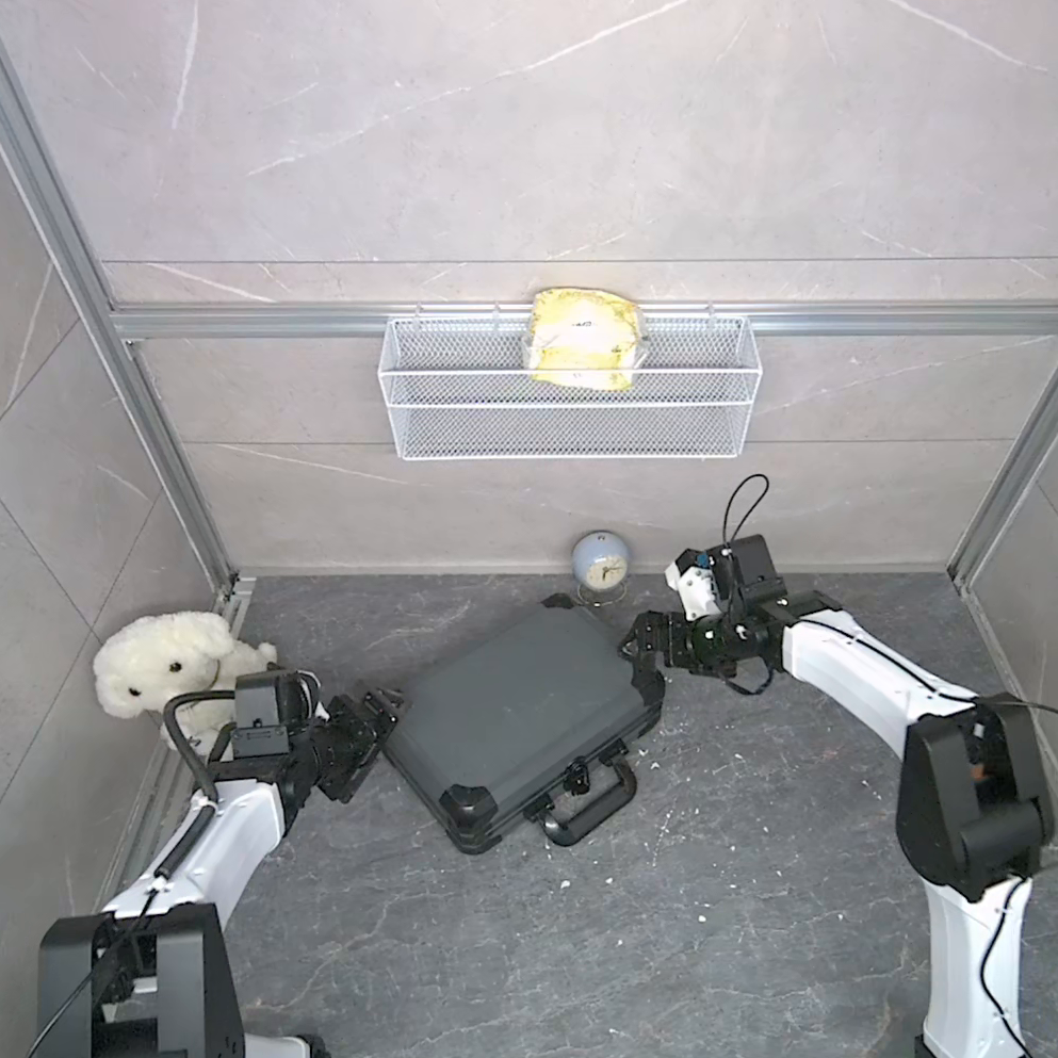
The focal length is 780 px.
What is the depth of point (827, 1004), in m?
0.828
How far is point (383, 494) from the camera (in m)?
1.160
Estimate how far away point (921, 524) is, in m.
1.199
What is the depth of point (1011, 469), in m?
1.108
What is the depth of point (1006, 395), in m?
1.036
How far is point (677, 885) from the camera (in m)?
0.908
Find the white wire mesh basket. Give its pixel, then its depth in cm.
(442, 393), 90.6 cm
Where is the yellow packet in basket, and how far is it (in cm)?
(582, 339), 87.7 cm
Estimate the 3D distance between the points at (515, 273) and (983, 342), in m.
0.596
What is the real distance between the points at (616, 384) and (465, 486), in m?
0.335
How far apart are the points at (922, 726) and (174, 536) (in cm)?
103.6
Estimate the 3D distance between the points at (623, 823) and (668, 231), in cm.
69.2
